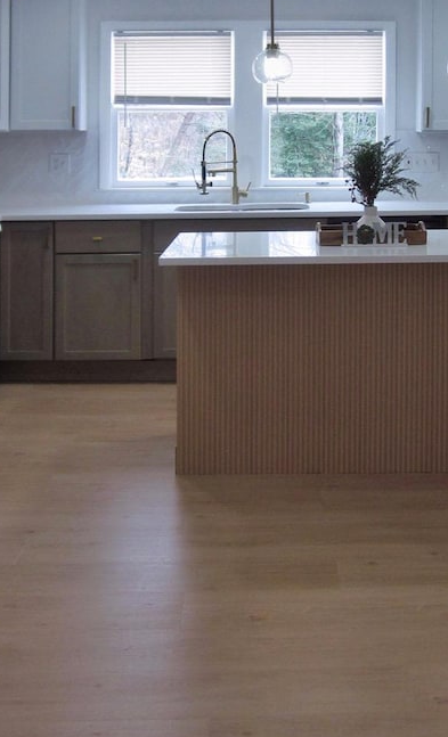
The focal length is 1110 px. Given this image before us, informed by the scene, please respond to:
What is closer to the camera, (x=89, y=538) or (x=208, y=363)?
(x=89, y=538)

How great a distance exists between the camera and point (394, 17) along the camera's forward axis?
21.7 feet

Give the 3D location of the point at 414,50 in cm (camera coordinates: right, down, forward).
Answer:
(116, -193, 664)

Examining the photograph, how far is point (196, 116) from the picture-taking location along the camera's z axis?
22.1 feet

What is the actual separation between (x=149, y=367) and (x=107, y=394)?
0.37 m

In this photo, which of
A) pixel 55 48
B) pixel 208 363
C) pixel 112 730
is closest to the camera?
pixel 112 730

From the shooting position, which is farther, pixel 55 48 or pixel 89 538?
pixel 55 48

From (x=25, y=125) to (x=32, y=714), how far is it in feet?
14.6

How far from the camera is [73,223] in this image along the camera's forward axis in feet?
20.3

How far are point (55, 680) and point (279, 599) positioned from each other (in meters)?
0.74

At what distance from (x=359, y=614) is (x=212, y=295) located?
1.68 meters

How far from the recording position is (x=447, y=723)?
2.47 metres

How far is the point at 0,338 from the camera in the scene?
6283 millimetres

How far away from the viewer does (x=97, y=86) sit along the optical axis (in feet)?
22.0

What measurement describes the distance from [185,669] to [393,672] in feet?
1.67

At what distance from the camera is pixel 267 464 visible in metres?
4.51

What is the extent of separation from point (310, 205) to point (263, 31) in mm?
1117

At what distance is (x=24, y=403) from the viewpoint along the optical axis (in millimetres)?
5850

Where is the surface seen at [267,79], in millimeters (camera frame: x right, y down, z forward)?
(207, -1387, 5257)

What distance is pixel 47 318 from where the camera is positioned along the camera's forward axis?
625 centimetres

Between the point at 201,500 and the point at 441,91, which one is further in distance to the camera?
the point at 441,91

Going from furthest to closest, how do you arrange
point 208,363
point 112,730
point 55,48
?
point 55,48 → point 208,363 → point 112,730

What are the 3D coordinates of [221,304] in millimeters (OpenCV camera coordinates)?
(-9, -253, 4397)
